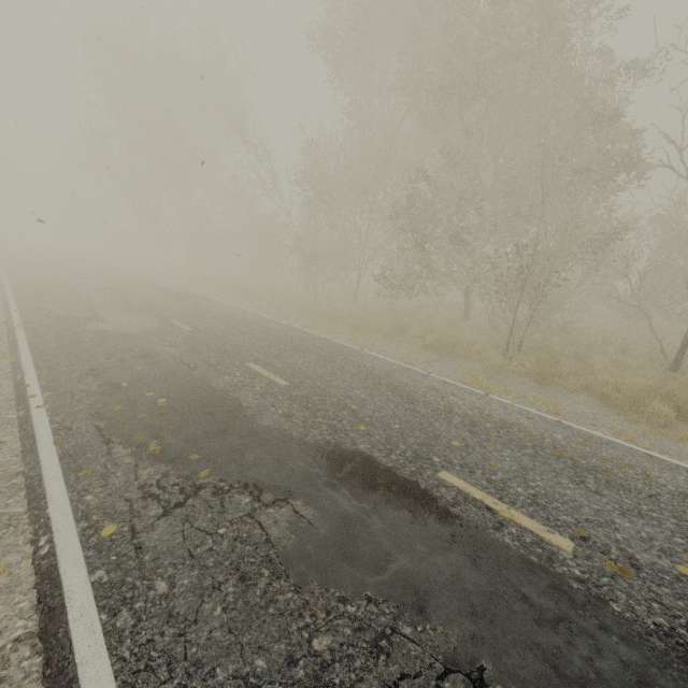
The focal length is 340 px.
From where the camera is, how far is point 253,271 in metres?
27.4

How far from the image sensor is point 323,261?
2048cm

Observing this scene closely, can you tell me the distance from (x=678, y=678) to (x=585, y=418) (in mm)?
5588

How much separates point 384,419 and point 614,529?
312cm

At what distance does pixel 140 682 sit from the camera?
2211mm

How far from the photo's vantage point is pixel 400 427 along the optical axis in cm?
555

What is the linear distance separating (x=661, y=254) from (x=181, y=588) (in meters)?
24.2

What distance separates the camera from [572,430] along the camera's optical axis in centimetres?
621

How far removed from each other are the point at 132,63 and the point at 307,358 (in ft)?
93.4

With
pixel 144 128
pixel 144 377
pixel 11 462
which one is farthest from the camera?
pixel 144 128

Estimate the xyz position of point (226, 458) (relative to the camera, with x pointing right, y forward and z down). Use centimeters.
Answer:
(-151, 443, 147)

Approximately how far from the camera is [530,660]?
95.8 inches

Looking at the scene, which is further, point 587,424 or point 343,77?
point 343,77

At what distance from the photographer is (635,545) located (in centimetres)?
354

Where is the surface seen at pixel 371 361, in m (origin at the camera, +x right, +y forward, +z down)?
(0.72, 9.04, 0.47)

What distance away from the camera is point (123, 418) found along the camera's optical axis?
5.21 meters

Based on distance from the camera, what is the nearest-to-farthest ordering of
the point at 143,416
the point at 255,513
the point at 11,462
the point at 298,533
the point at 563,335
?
the point at 298,533 < the point at 255,513 < the point at 11,462 < the point at 143,416 < the point at 563,335

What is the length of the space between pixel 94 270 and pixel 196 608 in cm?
2630

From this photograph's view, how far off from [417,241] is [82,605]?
13469 mm

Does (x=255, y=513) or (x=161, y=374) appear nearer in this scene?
(x=255, y=513)

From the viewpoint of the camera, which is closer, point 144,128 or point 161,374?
point 161,374

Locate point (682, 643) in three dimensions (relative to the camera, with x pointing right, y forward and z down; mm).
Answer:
(2580, 2625, 2285)

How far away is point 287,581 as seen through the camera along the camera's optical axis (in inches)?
114
